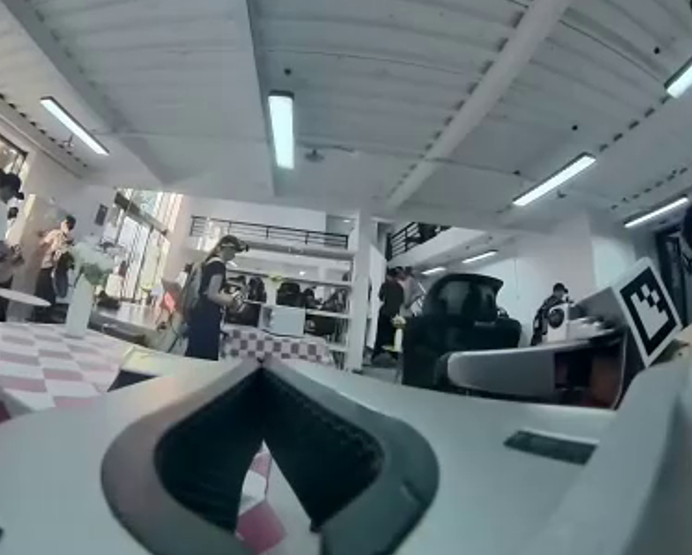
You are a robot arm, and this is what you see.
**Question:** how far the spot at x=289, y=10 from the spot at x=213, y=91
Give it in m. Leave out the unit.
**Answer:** 1.187

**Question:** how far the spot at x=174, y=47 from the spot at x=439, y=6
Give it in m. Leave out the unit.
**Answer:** 2.089

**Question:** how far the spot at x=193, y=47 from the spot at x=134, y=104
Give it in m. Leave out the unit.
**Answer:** 1.273

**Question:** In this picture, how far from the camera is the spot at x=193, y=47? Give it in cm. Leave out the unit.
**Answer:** 151.4

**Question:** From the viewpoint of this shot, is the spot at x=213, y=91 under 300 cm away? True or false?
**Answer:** True

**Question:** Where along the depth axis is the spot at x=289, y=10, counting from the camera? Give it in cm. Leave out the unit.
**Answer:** 133.8

